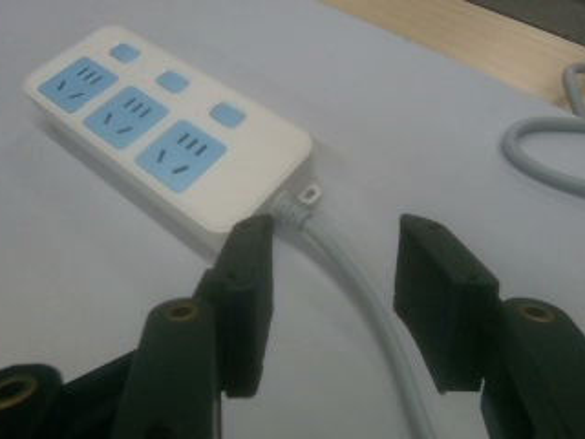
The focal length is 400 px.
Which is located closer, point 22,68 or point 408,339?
point 408,339

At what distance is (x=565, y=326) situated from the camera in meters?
0.064

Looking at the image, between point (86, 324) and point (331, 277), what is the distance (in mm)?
118

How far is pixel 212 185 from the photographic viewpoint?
0.611 ft

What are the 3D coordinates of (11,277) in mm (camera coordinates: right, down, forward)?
(-141, 29, 202)

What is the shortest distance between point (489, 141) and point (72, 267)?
237 mm

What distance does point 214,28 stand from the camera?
28.8 cm

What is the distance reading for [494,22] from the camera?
304 mm

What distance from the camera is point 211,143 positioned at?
0.199 m

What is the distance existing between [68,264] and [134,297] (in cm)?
4.2

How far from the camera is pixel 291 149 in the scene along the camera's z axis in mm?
195

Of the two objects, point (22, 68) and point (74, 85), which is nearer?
point (74, 85)

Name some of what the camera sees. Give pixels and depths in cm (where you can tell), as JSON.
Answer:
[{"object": "cable", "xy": [353, 275]}, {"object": "strip", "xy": [161, 145], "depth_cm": 20.0}]

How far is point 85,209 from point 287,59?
15.9 cm

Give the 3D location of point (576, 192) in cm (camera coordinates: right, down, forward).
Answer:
(15.2, -1.4, 20.8)

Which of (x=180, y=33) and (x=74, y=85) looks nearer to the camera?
(x=74, y=85)

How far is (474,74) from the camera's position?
0.253 meters

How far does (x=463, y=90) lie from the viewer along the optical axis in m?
0.247
